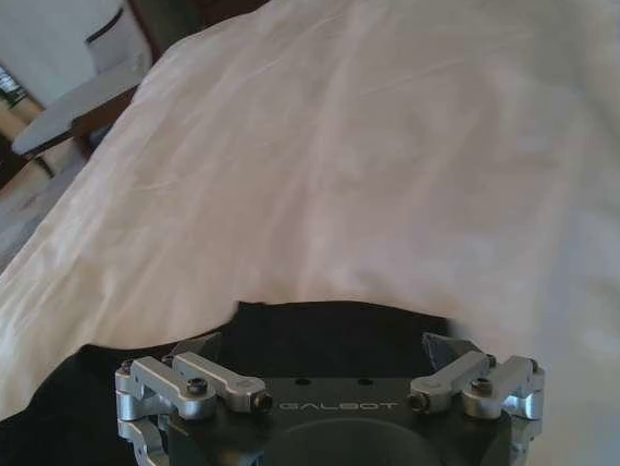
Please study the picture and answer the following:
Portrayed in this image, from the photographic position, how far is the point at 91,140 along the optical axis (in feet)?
5.33

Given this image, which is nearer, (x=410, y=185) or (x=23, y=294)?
(x=410, y=185)

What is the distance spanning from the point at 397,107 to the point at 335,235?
0.572ft

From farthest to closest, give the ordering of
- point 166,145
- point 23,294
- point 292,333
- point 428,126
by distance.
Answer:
point 166,145
point 23,294
point 428,126
point 292,333

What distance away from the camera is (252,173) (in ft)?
1.74

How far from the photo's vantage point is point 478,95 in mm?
415

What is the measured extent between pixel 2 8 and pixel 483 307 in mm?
4352

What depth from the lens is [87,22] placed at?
329.0cm

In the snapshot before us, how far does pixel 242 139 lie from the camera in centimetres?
61.0

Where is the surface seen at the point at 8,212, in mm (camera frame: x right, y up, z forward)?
(-2499, 167, 3457)

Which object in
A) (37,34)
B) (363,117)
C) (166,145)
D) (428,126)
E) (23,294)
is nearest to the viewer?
(428,126)

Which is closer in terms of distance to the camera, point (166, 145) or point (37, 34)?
point (166, 145)

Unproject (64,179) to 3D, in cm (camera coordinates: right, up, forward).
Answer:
(-193.1, 42.4, 330.8)

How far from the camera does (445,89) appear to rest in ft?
1.46

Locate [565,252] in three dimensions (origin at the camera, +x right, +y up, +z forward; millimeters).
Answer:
(165, -12, 275)

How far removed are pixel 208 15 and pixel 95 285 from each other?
260.3 centimetres

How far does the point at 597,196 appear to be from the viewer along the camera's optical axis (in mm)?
289

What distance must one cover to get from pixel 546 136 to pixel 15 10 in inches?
166.45

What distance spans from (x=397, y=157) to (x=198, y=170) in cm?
31.7

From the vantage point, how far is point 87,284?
1.762ft

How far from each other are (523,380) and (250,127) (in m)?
0.55

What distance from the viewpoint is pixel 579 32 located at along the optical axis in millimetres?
413

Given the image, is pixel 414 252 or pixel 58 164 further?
pixel 58 164
